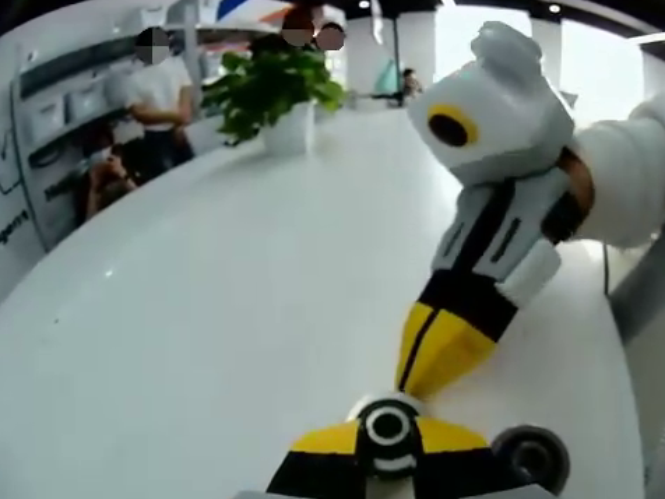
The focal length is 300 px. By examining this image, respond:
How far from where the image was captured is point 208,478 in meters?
0.111

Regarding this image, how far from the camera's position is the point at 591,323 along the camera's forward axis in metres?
0.148

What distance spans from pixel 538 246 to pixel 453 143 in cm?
7.1

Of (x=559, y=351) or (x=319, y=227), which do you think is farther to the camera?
(x=319, y=227)

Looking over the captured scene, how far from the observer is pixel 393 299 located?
20.9cm

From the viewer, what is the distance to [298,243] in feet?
0.995

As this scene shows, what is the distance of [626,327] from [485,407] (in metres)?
0.159

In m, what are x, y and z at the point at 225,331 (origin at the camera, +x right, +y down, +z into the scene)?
(-0.082, 0.059, 0.207)

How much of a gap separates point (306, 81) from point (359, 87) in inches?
176.29

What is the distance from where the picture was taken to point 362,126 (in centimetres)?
102.4

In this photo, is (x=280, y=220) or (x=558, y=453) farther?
(x=280, y=220)

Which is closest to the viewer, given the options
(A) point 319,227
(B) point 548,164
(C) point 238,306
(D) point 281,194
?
(B) point 548,164

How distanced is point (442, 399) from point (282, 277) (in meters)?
0.167

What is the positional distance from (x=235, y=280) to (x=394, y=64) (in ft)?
6.295

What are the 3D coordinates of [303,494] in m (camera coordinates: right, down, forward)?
(-0.010, 0.060, 0.055)

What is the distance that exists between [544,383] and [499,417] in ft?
0.123

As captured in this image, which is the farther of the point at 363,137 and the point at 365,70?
the point at 365,70

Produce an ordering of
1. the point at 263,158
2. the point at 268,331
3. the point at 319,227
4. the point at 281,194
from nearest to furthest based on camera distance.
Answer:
the point at 268,331 < the point at 319,227 < the point at 281,194 < the point at 263,158

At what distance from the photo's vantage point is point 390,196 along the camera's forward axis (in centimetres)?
38.2

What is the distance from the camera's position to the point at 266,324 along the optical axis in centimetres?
20.7

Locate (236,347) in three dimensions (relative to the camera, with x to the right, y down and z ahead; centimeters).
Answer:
(-6.9, 6.6, 19.2)

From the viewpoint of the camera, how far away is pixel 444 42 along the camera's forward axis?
12.138ft

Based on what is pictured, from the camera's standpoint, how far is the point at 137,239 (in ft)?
1.404
